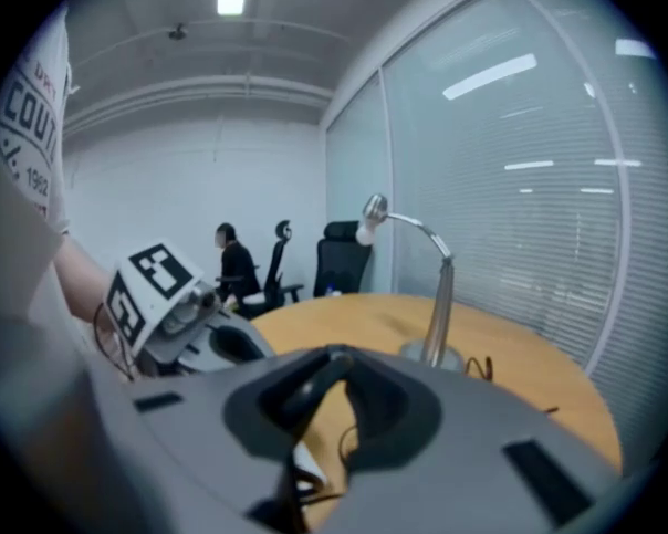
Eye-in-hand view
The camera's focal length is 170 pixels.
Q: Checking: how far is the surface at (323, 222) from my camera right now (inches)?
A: Approx. 82.1 inches
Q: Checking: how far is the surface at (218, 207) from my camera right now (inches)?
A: Approx. 65.6 inches
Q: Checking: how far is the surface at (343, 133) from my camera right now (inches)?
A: Approx. 56.2 inches
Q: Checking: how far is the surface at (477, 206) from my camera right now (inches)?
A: Approx. 21.4 inches
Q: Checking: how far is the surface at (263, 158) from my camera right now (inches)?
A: Approx. 69.0 inches
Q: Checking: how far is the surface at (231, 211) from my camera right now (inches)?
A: Approx. 68.0 inches
